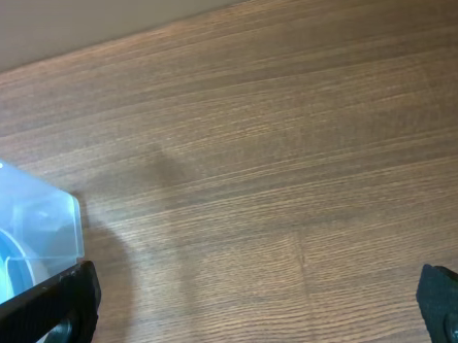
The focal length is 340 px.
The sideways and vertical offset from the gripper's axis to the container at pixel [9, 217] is 195 millimetres to the left and 75 millimetres down.
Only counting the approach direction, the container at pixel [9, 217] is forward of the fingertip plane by 135 millimetres.
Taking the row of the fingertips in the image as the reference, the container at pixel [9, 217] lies above it.
